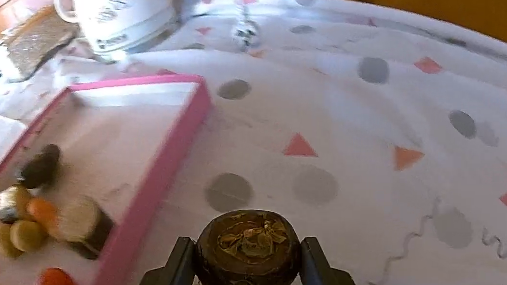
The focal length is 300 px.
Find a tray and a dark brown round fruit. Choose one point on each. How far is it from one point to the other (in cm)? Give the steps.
Tray: pixel (161, 160), depth: about 19.0 cm
Dark brown round fruit: pixel (247, 257), depth: about 10.6 cm
Gap across the image: about 6.7 cm
Depth gap = 19.0 - 10.6 = 8.4 cm
Straight-line distance = sqrt(gap across the image^2 + depth gap^2) = sqrt(6.7^2 + 8.4^2) = 10.7 cm
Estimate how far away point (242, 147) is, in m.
0.223
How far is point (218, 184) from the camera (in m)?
0.202
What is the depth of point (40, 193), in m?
0.220
